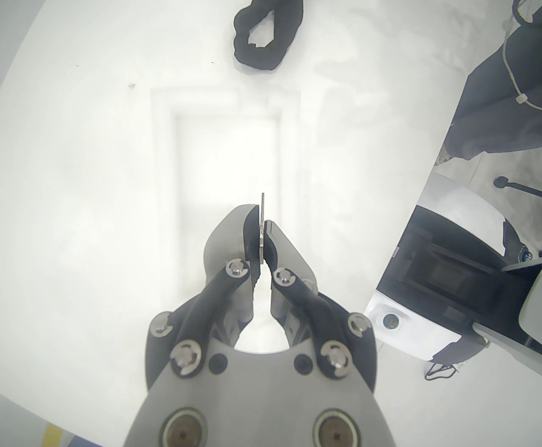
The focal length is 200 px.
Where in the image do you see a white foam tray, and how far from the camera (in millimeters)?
(226, 168), 262 millimeters

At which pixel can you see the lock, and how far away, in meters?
(264,38), 0.254 meters

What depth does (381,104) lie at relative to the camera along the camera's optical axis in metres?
0.272

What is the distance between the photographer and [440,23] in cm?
26.7

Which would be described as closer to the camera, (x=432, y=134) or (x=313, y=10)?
(x=313, y=10)

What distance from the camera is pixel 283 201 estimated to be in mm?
272

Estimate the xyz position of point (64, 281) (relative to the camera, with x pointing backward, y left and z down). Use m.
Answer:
(-0.258, 0.270, 0.079)

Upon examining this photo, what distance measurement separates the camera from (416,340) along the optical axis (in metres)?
0.632

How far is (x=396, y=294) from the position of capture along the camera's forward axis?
2.097 ft

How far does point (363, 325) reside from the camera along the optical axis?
0.074m

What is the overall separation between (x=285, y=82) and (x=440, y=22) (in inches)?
10.71

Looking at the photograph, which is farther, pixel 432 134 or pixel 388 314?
pixel 388 314

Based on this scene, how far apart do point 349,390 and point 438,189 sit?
2.598ft

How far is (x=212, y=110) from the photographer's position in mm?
257

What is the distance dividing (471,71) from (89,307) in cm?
66.3

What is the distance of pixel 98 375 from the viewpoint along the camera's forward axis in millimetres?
271

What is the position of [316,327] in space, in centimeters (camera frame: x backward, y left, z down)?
(-7.1, -1.9, 3.7)

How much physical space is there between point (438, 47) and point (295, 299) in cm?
42.8

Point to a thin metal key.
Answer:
(262,211)

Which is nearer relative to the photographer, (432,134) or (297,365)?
(297,365)
